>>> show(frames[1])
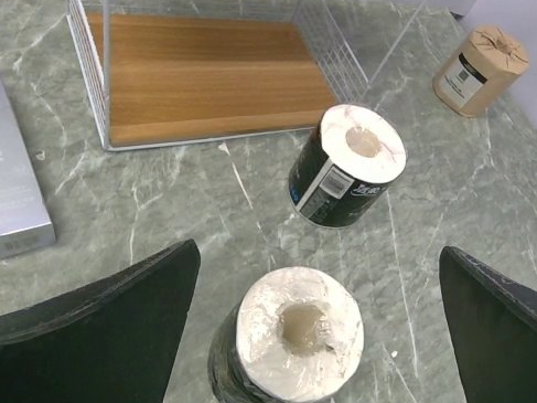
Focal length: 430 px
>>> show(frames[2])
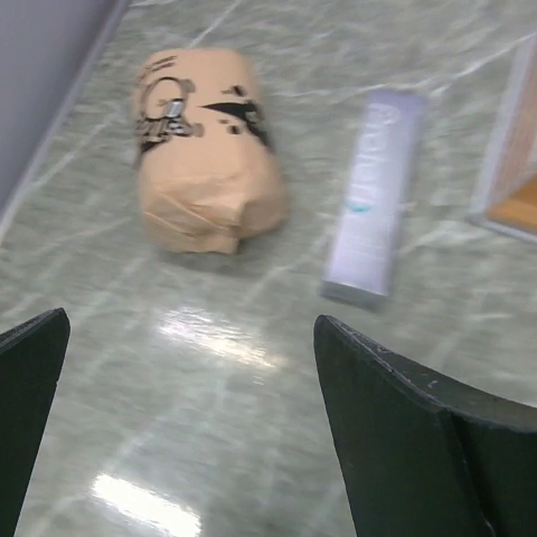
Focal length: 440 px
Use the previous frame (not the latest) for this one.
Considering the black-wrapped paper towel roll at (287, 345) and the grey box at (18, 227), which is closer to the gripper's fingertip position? black-wrapped paper towel roll
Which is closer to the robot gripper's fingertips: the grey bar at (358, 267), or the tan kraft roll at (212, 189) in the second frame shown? tan kraft roll
